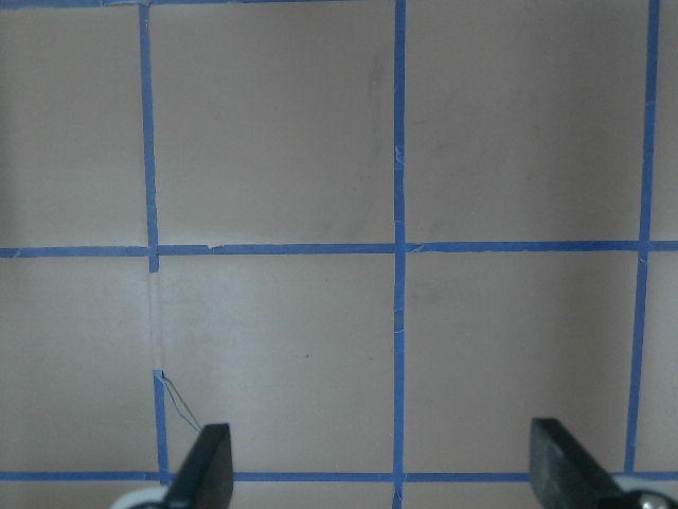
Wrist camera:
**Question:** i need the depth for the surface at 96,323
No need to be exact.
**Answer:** 20 in

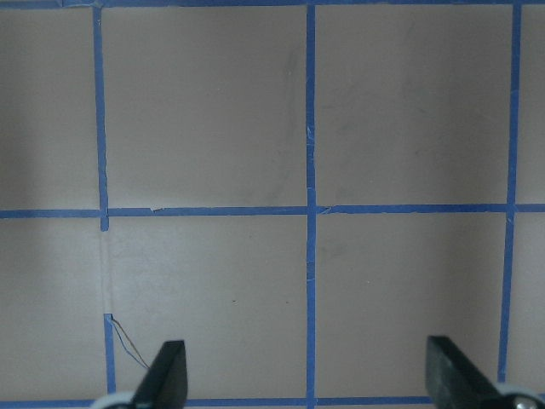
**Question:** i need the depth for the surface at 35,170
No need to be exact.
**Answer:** 18 in

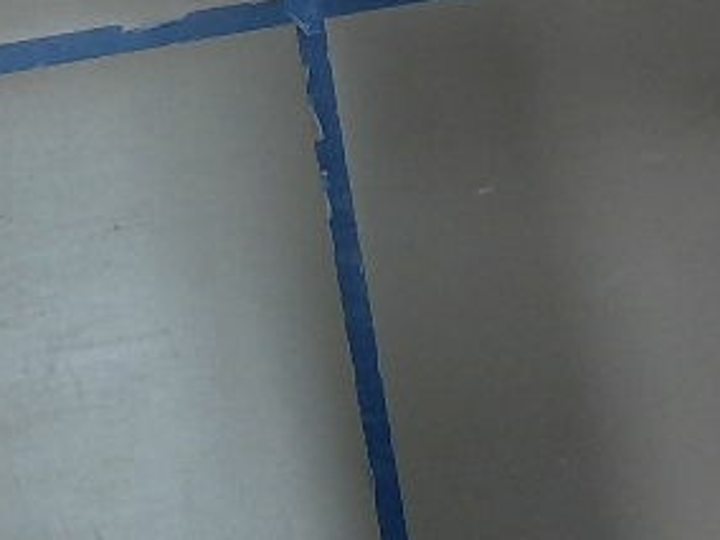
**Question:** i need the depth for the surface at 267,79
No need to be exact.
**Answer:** 16 in

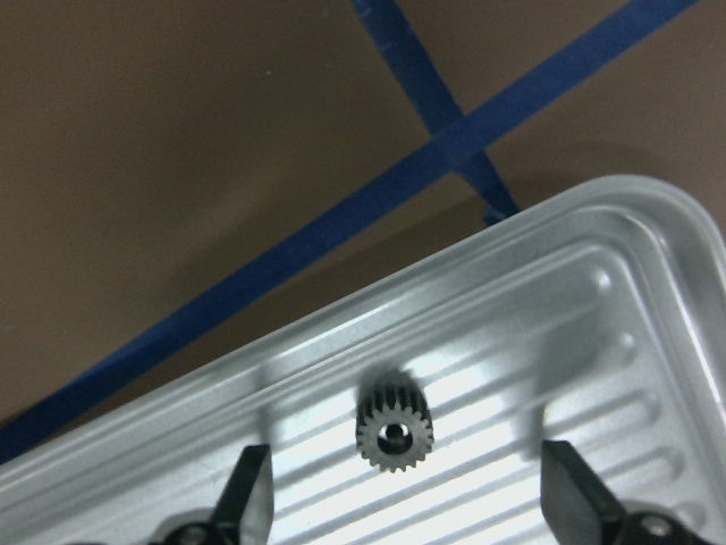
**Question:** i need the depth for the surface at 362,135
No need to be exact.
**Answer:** 6 in

